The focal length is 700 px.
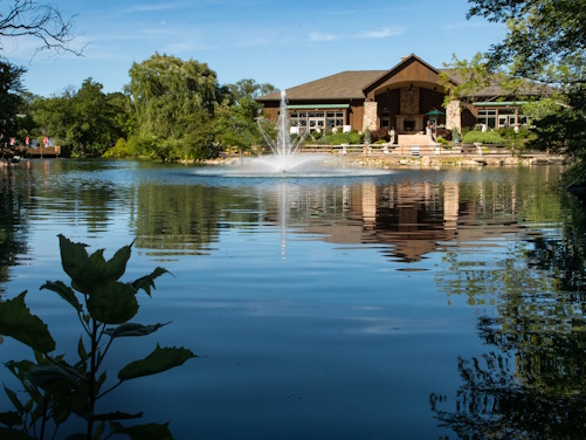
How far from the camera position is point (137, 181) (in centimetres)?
3116

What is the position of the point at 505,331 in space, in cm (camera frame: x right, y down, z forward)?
(176, 92, 583)

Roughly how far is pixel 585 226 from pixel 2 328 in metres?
13.3

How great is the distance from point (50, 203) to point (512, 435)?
60.9 ft

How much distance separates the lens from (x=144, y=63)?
64.1 m

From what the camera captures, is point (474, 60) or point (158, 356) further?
point (474, 60)

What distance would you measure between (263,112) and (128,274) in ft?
191

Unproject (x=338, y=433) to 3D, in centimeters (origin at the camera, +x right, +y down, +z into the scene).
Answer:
(24, 114, 375)

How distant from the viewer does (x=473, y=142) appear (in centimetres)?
5598

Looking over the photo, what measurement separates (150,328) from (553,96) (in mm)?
25716

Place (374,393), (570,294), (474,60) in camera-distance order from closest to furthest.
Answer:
(374,393) → (570,294) → (474,60)

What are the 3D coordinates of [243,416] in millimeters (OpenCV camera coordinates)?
(-280, 1115, 3990)

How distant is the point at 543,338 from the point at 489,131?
54213 mm

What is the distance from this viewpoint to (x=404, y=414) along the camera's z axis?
13.2 feet

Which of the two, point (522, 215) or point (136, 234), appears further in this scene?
point (522, 215)

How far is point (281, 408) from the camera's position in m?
4.10

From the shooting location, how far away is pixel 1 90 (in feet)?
89.5

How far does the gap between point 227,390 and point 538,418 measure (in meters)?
1.85

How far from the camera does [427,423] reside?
152 inches

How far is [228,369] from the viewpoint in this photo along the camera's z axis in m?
4.88

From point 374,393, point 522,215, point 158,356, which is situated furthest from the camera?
point 522,215

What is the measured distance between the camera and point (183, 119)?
5975cm

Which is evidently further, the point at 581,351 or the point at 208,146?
the point at 208,146
